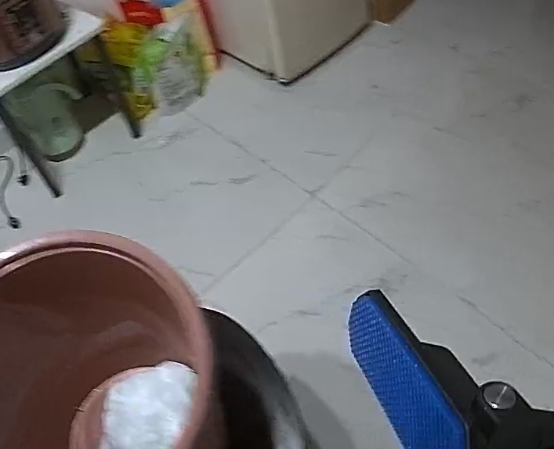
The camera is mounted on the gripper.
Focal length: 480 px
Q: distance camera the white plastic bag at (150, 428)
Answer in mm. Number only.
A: 421
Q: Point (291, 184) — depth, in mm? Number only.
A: 1285
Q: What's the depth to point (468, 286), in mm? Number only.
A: 1053
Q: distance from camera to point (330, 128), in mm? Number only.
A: 1388
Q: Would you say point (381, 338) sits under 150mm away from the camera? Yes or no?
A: yes
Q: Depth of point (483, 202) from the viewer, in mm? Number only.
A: 1175
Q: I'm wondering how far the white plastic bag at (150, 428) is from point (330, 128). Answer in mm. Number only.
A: 1108
